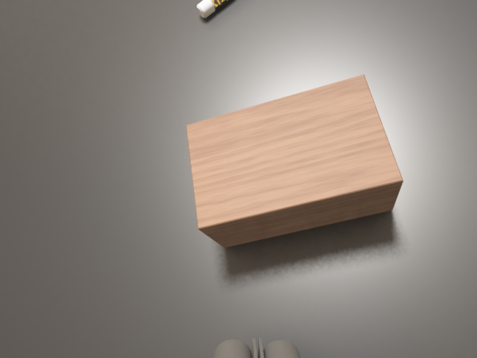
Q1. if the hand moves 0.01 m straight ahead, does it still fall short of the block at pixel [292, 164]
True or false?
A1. True

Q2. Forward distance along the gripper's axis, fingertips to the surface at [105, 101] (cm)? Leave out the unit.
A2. 11.9

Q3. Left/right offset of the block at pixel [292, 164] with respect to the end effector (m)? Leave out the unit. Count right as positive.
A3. +0.015

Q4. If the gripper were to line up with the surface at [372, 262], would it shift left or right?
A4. right

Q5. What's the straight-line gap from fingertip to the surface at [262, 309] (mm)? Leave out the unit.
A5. 29

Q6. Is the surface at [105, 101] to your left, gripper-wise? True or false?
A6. True

